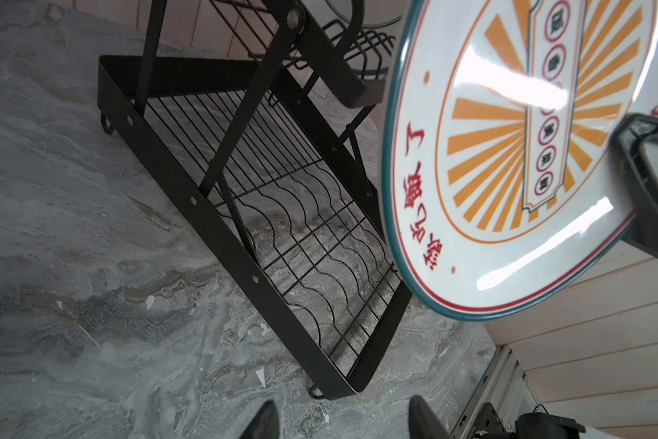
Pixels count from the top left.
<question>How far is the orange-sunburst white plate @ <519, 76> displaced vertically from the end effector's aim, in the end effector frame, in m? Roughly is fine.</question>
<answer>0.10 metres up.</answer>
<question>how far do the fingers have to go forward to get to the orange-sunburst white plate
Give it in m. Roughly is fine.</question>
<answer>Roughly 0.08 metres.</answer>
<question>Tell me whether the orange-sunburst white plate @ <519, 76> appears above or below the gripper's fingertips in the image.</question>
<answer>Above.</answer>
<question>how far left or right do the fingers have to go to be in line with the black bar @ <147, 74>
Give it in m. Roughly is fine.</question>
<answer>0.17 metres left.</answer>
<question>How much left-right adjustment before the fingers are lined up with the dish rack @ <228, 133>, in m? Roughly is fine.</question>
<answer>0.09 metres left.</answer>
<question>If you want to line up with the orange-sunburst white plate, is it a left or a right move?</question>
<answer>Right.</answer>
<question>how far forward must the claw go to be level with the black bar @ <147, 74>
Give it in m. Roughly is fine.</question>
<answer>Roughly 0.22 metres.</answer>
